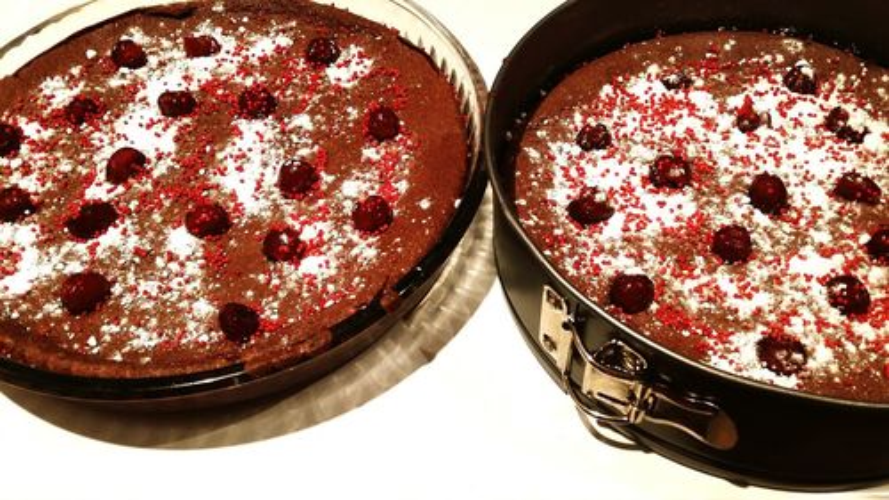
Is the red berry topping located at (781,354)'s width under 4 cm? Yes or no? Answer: yes
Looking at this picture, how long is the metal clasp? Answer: 7.8 cm
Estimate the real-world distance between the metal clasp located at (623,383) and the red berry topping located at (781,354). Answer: 7.6 cm
